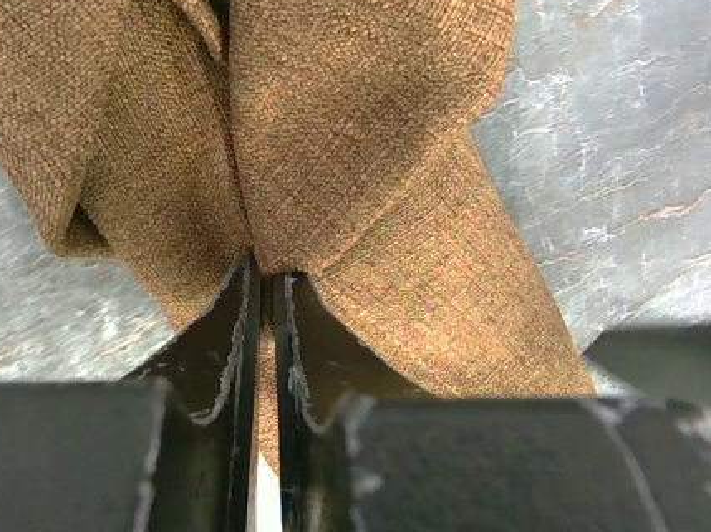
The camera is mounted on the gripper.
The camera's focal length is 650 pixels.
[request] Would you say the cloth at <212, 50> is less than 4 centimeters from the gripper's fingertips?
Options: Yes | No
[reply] No
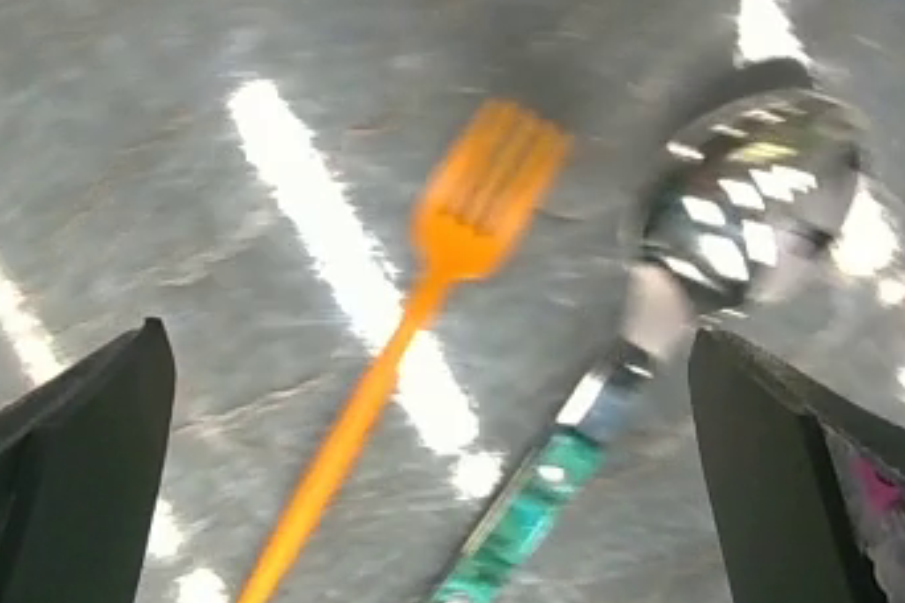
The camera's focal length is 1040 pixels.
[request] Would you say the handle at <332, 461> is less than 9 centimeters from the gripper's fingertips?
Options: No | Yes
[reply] No
